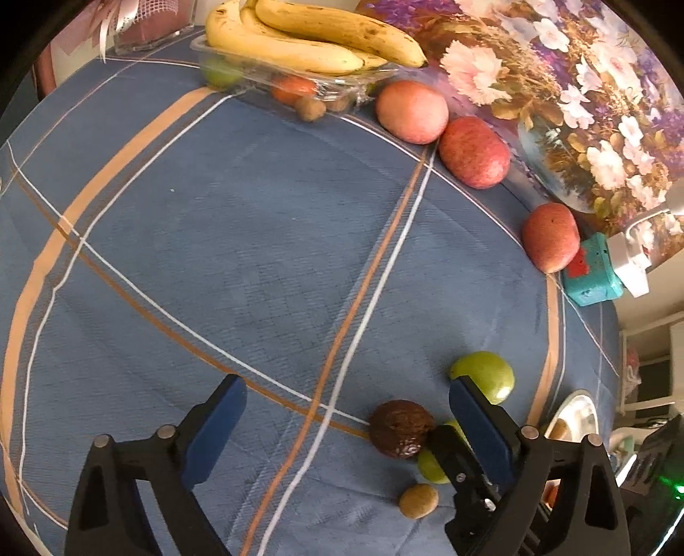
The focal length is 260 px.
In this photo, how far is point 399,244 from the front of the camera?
0.591 feet

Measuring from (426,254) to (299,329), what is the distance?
4.20 inches

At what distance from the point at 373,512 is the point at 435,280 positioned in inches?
6.61

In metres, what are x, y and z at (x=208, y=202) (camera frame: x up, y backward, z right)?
(0.064, -0.145, -0.089)

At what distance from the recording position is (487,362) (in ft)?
0.49

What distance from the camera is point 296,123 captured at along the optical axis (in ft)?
0.60

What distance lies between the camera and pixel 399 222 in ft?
0.61

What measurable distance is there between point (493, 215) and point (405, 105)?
0.470ft

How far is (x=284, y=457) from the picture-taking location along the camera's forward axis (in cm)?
12.4

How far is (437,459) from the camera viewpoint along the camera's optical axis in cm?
11.9

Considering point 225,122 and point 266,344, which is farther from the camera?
point 225,122

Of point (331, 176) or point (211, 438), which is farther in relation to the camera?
point (331, 176)

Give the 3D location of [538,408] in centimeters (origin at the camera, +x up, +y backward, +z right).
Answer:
(-10.6, -19.2, 19.0)

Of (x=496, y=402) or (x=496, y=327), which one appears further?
(x=496, y=327)

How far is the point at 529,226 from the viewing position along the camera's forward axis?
0.23 metres

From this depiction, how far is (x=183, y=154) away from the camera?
146mm

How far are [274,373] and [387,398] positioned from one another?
0.229ft
